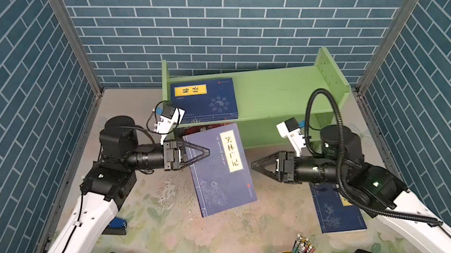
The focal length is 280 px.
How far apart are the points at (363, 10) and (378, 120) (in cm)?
47.2
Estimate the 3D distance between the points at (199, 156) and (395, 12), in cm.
90.5
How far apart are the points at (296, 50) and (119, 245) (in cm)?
94.5
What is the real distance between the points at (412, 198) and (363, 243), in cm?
43.4
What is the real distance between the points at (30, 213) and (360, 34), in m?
1.297
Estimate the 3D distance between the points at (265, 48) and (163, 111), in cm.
63.9
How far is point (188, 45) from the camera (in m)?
1.111
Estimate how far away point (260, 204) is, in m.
0.908
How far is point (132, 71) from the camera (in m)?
1.213
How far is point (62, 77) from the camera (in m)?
1.015
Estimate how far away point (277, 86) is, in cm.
87.1
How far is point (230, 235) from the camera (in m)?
0.846
